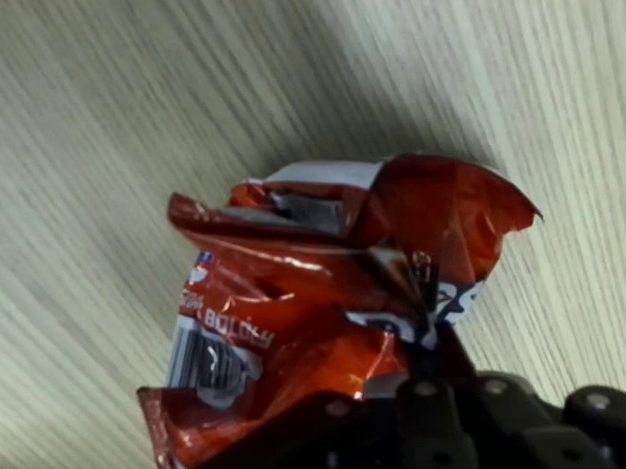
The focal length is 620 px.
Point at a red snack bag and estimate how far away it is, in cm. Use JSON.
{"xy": [342, 239], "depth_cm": 15.5}
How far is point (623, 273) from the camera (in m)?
0.24
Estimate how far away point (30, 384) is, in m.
0.23
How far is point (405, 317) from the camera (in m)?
0.15
